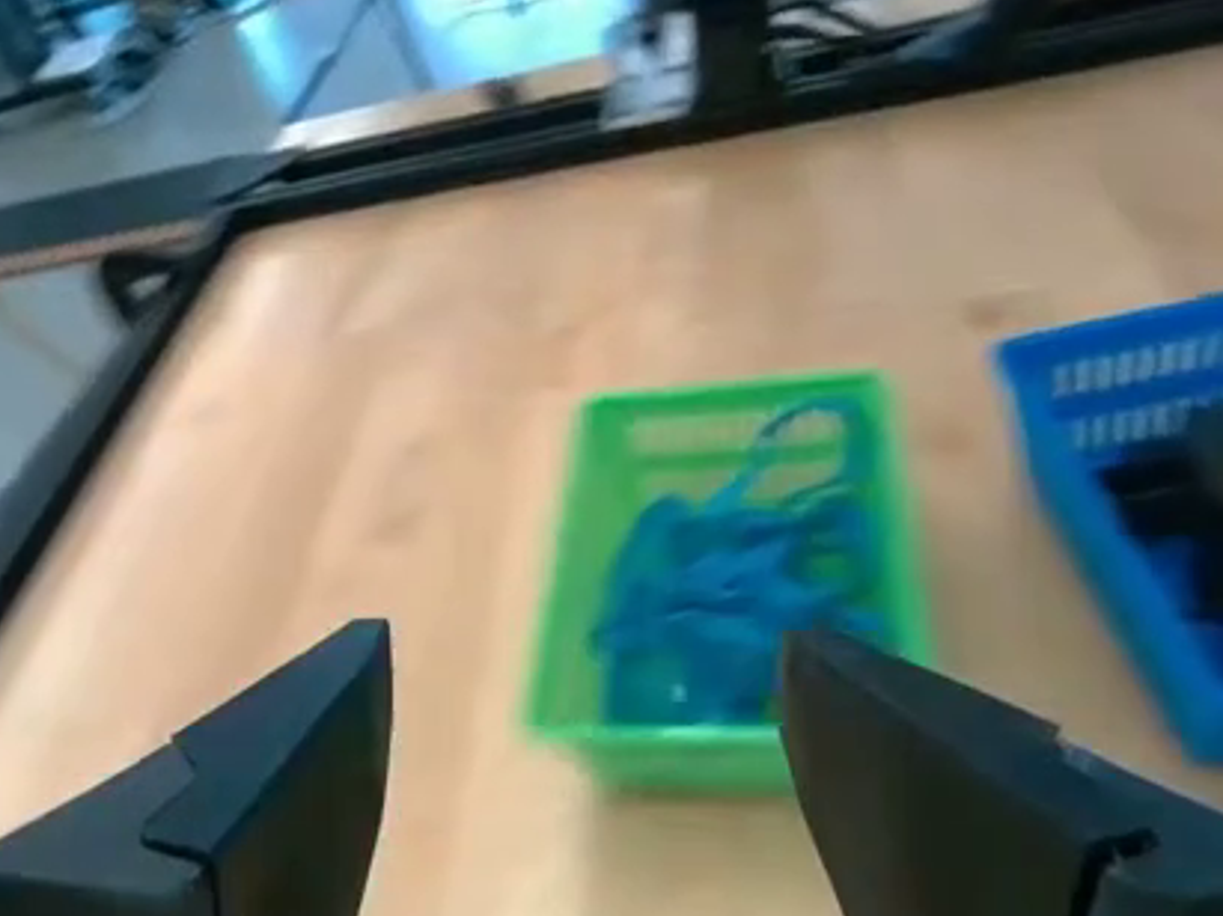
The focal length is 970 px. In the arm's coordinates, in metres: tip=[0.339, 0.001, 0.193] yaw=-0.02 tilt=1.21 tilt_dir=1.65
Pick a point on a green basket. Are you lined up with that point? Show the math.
Green basket: at (739, 572)
Going straight down, the gripper lands: below the image
Error right in the image: about 0.028 m
Error up in the image: about 0.159 m
Image right, in the arm's axes = (cos(yaw), sin(yaw)) = (cos(-0.02), sin(-0.02)) = (1.000, -0.020)
Image up, in the arm's axes = (-sin(yaw), cos(yaw)) = (0.020, 1.000)
Move = error right * image right + error up * image up = 0.028 * (1.000, -0.020) + 0.159 * (0.020, 1.000) = (0.031, 0.158) m
New position = tip + move = (0.339, 0.001) + (0.031, 0.158) = (0.370, 0.159) m
Length of the move = sqrt(0.031^2 + 0.158^2) = 0.161 m
Lined up (within 0.02 m)? 0.161 >= 0.02, so no
